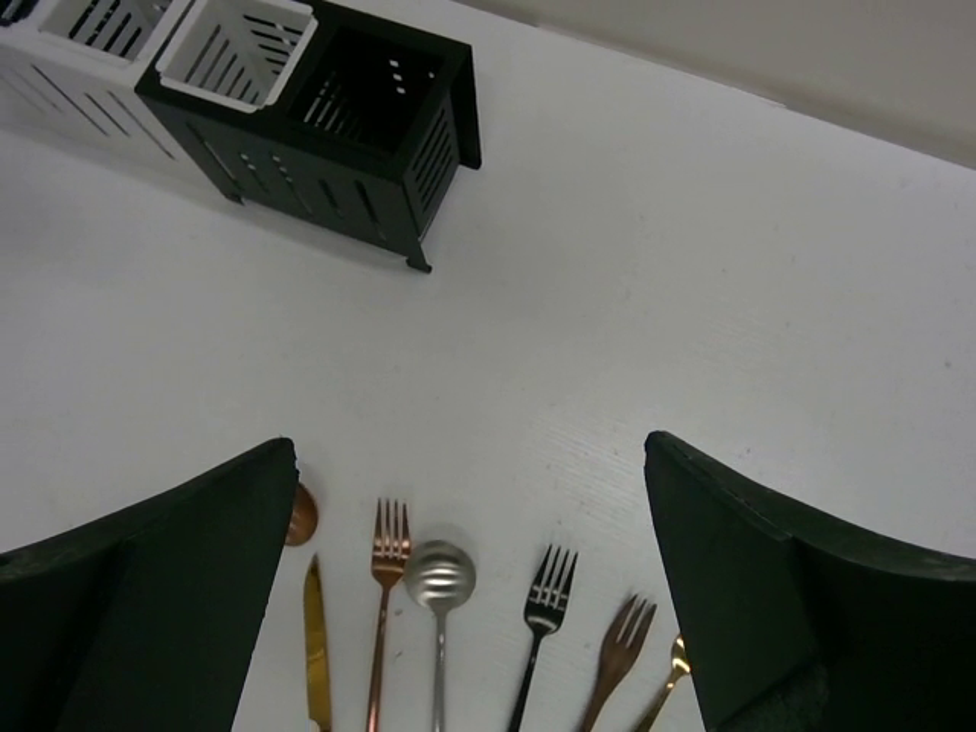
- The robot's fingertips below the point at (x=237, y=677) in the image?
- no
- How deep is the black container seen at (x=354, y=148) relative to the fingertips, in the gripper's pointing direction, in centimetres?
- 24.8 centimetres
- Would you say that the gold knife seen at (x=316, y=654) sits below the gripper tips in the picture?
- yes
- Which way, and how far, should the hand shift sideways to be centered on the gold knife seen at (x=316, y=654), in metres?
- 0.112 metres left
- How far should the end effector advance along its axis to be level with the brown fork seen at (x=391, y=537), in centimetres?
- 9.9 centimetres
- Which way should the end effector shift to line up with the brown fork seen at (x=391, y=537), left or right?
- left
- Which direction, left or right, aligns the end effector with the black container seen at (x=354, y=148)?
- left
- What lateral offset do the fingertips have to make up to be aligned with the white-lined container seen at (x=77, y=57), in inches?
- 10.2 inches left
